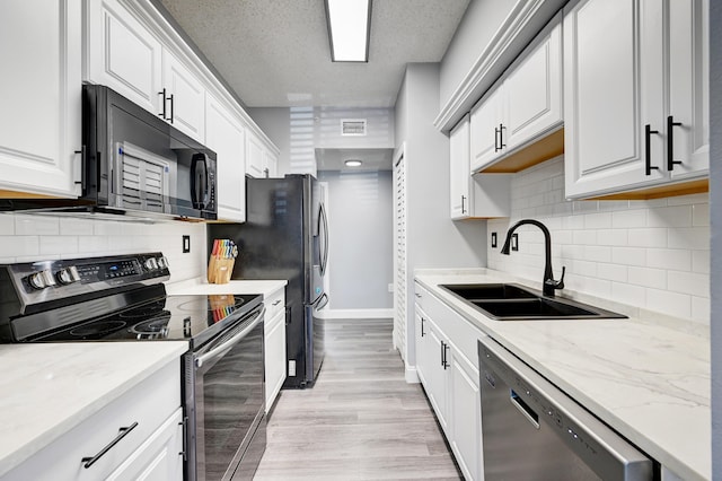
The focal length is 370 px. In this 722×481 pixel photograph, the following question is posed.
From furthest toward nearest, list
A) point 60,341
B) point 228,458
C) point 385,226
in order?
point 385,226 → point 228,458 → point 60,341

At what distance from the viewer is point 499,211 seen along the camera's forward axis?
257 cm

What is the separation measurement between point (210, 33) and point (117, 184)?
1.93 m

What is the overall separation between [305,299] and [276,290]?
36 centimetres

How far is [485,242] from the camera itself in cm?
303

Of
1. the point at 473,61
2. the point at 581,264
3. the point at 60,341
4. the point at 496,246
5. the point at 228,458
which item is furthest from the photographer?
the point at 496,246

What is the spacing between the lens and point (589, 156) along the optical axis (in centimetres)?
125

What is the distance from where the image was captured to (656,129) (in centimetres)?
98

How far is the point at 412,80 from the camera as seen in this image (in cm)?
314

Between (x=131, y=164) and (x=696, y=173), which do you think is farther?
(x=131, y=164)

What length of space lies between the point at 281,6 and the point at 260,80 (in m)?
1.12

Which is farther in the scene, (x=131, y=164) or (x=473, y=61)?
(x=473, y=61)

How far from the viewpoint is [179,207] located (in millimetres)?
1733

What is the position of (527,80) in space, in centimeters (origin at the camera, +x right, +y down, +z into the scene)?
(76, -73, 168)

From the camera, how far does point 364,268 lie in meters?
5.31

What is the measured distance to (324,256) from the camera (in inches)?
128

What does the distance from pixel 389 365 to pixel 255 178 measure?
6.69 feet

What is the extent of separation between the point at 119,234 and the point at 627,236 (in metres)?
2.27

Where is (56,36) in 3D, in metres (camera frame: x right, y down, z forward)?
(-0.92, -0.62, 1.11)

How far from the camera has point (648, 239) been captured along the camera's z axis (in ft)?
4.50

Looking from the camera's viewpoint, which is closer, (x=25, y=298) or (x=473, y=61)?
(x=25, y=298)

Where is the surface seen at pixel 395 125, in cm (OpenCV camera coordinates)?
(37, -125, 401)

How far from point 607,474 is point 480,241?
8.06ft
